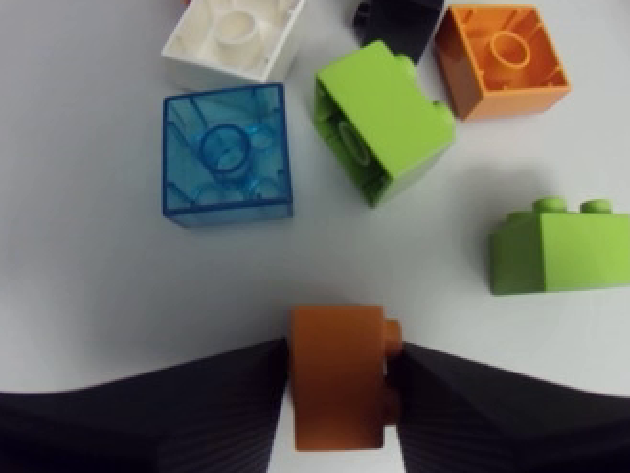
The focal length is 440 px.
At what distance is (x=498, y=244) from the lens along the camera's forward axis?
11.6 cm

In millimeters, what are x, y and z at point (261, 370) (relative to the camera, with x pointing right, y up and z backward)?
(-11, -26, -83)

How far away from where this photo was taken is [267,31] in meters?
0.112

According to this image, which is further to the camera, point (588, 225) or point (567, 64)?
point (567, 64)

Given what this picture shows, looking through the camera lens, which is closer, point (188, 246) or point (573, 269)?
point (573, 269)

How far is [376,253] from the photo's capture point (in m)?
0.122

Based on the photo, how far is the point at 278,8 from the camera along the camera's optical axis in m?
0.111

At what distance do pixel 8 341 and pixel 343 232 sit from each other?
116 millimetres

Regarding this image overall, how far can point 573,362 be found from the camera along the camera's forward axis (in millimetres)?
117

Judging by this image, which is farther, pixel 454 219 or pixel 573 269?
pixel 454 219

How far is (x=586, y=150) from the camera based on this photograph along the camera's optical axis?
0.420ft

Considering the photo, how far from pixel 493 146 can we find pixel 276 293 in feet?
0.263

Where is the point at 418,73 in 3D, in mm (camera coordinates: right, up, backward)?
(33, 52, -131)

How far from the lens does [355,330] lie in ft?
0.292

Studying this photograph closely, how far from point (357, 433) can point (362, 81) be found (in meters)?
0.079

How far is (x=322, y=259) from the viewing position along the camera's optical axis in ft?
0.397

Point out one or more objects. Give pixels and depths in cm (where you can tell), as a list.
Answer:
- orange brick (339, 368): 8.8 cm
- clear blue brick (226, 154)

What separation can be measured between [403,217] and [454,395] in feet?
0.232
